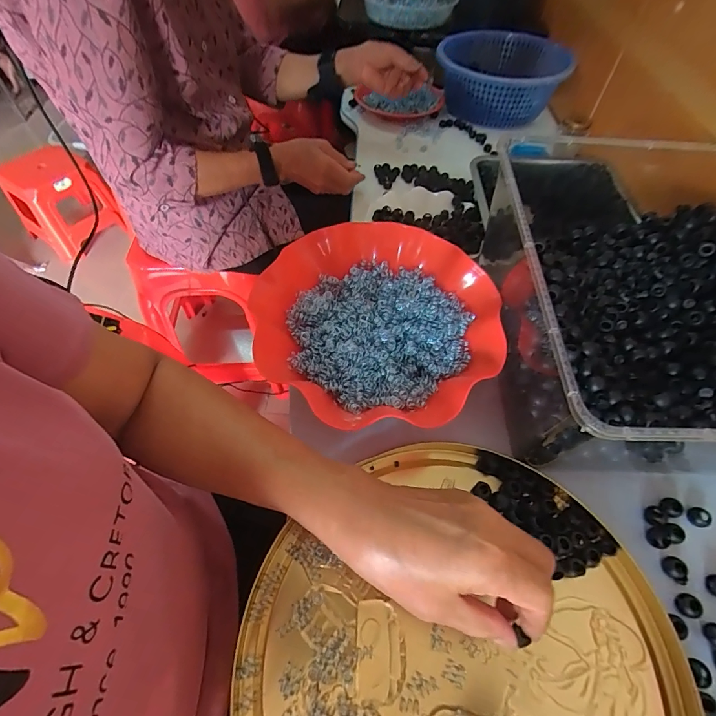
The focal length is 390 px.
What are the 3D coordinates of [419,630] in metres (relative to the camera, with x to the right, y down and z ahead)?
(0.044, 0.195, 0.276)

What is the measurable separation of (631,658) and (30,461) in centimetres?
38.7

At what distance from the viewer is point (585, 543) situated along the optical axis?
0.30 metres

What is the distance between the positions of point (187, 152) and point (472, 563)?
64.8cm

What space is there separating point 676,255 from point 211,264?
2.372 ft

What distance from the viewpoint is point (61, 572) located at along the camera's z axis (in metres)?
0.17

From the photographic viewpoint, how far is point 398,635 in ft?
0.90

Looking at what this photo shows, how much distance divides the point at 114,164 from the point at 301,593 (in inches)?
23.76

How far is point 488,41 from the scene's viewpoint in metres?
0.92

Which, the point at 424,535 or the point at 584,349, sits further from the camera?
the point at 584,349

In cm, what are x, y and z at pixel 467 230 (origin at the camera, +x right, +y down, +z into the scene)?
(16.8, -19.6, 59.1)

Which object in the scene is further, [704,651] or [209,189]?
[209,189]

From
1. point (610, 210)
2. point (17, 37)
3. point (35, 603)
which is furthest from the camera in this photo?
point (610, 210)

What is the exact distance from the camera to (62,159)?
138.2cm

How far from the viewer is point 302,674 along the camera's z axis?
0.26 m

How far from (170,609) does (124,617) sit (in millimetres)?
55

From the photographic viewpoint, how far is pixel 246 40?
72.4cm

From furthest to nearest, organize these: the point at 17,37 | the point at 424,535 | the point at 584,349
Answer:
the point at 17,37, the point at 584,349, the point at 424,535

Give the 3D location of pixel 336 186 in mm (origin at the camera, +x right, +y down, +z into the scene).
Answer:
(-33, -273, 614)

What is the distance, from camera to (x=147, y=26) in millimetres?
478

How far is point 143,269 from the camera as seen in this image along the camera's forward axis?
2.716 ft

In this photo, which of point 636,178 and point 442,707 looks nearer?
point 442,707

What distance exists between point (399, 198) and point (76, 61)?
0.45m
